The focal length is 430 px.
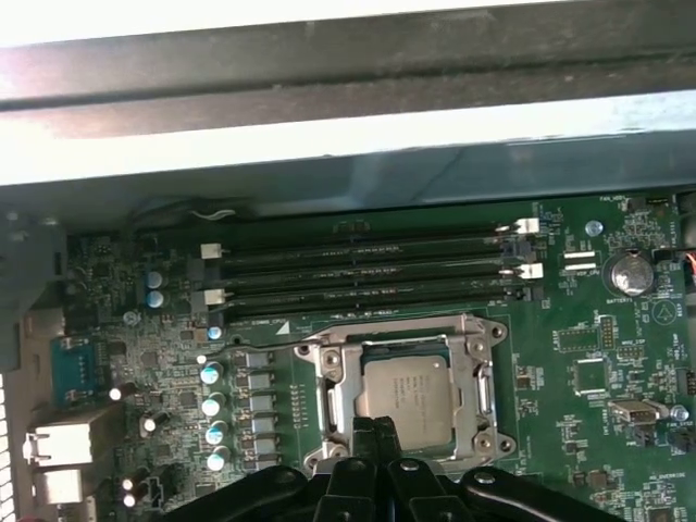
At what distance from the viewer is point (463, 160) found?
128mm

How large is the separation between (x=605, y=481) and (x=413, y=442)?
0.10m

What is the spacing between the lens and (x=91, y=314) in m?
0.21

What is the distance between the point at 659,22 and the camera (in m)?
0.06

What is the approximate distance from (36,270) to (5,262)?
16 millimetres

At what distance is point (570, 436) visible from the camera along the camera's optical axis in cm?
21.7

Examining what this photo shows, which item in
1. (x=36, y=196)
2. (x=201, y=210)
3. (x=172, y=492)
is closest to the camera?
(x=36, y=196)

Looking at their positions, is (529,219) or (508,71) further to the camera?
(529,219)

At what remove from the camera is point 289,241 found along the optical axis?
21.5 cm

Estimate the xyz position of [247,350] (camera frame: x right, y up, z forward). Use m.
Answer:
(-0.050, -0.042, 0.214)

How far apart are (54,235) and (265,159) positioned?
150mm

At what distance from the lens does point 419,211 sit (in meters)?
0.21

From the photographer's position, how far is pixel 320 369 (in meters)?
0.21

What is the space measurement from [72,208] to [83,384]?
10.2 cm

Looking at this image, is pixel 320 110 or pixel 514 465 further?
pixel 514 465

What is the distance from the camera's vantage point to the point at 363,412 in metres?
0.21

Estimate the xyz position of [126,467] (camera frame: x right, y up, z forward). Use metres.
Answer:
(-0.111, -0.101, 0.214)

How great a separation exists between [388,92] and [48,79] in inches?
1.90

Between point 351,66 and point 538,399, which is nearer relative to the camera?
point 351,66

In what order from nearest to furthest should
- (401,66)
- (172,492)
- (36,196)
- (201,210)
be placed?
1. (401,66)
2. (36,196)
3. (201,210)
4. (172,492)

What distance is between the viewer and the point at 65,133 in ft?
0.20

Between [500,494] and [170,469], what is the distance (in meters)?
0.18

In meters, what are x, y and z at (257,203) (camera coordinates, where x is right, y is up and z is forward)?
(-0.042, 0.028, 0.197)
